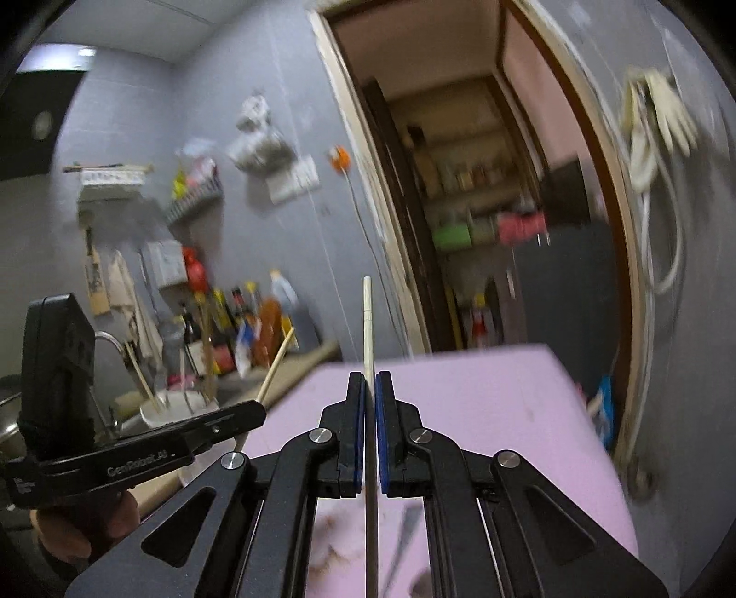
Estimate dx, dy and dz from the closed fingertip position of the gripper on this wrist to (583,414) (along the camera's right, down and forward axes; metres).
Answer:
(0.242, 0.083, 0.099)

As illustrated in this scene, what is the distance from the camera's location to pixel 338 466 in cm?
7.3

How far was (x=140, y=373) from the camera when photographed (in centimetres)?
31.3

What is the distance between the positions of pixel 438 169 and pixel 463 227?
0.482 metres

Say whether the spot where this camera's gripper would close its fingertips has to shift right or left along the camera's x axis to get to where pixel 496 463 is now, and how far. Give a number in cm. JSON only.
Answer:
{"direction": "right", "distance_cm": 3.6}

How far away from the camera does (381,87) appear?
1.659 metres

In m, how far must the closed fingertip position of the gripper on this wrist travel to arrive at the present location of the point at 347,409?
0.030

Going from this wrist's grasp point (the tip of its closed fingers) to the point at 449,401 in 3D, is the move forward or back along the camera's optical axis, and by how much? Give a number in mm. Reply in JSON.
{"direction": "forward", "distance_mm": 236}

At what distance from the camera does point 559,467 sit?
179 millimetres

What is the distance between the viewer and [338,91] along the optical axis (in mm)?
668

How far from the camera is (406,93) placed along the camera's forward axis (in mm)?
1629

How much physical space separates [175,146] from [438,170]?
1665mm

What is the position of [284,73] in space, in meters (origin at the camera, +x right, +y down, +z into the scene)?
(-0.274, -0.795, 0.689)

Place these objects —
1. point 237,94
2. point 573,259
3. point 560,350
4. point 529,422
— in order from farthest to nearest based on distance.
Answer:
point 560,350 → point 573,259 → point 237,94 → point 529,422

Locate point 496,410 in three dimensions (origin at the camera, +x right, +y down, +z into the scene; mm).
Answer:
(162, 127, 308)

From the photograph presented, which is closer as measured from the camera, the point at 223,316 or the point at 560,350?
the point at 223,316

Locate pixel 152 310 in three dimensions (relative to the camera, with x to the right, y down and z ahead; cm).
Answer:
(-73.5, 1.2, 78.0)

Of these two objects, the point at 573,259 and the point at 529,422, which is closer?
the point at 529,422

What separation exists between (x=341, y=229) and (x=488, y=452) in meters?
0.669

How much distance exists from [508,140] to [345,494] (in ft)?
7.164

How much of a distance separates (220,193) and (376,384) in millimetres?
1013

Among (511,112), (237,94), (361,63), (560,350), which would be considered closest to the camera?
(237,94)

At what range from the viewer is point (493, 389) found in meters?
0.353

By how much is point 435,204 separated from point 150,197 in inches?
68.36

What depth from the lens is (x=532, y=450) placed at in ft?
0.716

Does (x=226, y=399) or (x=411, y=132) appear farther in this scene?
(x=411, y=132)

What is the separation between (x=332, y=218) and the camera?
2.522 ft
